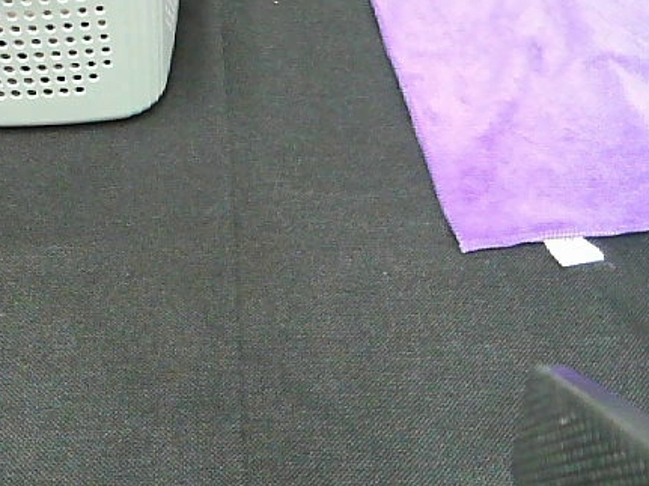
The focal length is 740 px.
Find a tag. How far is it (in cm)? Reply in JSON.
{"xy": [574, 250], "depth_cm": 42.7}
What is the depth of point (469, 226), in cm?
43.6
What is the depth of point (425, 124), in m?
0.492
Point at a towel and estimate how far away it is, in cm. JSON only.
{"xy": [550, 59], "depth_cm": 53.2}
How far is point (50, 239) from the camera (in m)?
0.419
